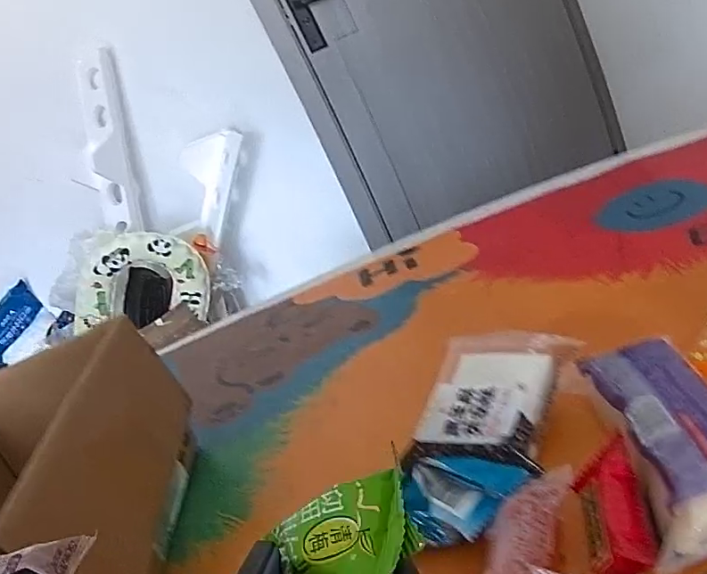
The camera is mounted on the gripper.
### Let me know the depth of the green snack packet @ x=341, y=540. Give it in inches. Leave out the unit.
4.8

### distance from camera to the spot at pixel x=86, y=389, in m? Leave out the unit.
0.305

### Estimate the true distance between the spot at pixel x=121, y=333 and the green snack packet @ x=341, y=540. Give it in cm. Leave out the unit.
27.5

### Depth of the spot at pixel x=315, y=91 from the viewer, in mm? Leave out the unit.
1878

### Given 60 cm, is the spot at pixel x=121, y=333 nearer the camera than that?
Yep

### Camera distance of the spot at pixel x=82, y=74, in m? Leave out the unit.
1.799

